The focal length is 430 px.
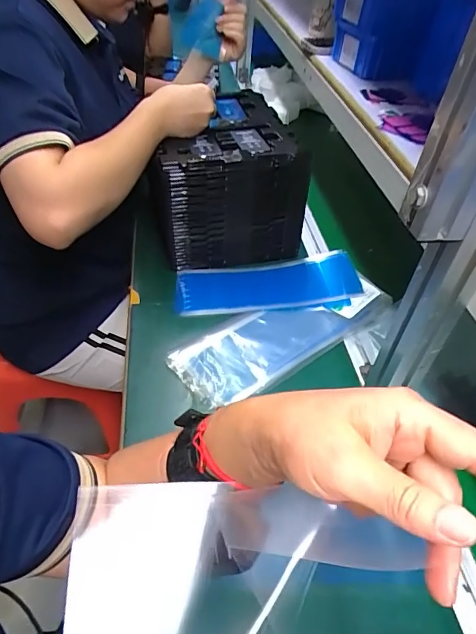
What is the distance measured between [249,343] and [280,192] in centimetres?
23.3

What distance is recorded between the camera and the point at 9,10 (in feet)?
1.60

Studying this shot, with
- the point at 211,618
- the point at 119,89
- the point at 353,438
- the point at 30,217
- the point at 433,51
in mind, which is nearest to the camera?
the point at 353,438

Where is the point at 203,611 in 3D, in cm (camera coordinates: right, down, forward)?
(-2.9, 25.1, 36.5)

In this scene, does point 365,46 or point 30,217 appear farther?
point 365,46

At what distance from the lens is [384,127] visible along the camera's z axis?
22.08 inches

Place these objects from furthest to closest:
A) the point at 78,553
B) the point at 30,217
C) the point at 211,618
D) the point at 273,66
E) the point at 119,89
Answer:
the point at 273,66 → the point at 119,89 → the point at 30,217 → the point at 211,618 → the point at 78,553

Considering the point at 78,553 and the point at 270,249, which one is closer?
the point at 78,553

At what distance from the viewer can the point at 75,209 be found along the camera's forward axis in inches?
18.93

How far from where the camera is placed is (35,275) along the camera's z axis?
761 mm

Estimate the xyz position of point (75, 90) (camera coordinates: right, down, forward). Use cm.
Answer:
(-20.7, -28.8, 54.4)

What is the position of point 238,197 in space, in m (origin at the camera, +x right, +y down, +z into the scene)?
(0.001, -0.172, 0.615)

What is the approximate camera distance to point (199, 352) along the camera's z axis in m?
0.55

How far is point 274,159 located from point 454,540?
20.24 inches

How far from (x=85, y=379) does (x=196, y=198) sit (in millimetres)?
397

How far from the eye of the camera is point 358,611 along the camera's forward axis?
1.273 feet

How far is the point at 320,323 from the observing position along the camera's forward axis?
1.997 feet

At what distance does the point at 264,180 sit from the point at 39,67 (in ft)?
1.00

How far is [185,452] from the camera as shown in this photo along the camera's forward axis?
0.28m

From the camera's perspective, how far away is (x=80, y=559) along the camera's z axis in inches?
8.93

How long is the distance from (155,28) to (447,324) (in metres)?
1.29

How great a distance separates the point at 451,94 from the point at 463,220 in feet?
0.31

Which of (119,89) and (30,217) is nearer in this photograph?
(30,217)
